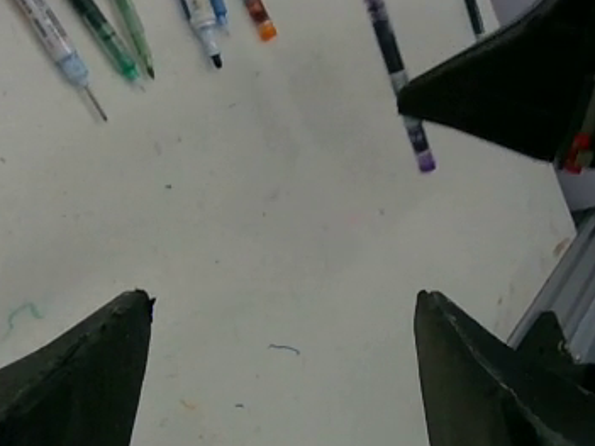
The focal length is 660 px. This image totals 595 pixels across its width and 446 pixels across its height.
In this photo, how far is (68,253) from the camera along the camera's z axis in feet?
0.994

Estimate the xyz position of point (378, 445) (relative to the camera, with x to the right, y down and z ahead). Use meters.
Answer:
(0.052, 0.141, 0.427)

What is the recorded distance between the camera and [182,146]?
14.03 inches

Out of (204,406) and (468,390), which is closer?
(468,390)

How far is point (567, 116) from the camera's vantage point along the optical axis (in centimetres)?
28.0

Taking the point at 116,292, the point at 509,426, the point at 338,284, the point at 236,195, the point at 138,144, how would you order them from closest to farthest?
the point at 509,426 → the point at 116,292 → the point at 138,144 → the point at 236,195 → the point at 338,284

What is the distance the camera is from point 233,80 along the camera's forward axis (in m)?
0.390

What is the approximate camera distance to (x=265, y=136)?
15.77 inches

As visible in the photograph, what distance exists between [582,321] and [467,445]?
0.623 meters

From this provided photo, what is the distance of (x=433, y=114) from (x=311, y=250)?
0.435ft

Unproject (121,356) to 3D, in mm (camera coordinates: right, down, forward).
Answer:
(-33, 25, 128)

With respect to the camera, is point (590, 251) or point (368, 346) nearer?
point (368, 346)

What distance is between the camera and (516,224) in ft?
2.010

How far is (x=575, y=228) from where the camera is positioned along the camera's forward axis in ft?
2.387

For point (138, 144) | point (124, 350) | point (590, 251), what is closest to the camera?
point (124, 350)

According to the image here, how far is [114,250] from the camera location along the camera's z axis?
319mm

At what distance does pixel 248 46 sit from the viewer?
403 millimetres

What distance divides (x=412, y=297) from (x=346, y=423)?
111 mm

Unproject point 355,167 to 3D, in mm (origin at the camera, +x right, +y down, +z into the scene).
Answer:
(40, -39, 457)

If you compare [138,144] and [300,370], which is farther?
[300,370]

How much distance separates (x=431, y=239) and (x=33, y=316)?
310 mm

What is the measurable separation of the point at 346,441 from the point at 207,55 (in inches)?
9.64

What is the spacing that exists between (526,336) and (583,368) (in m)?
0.083
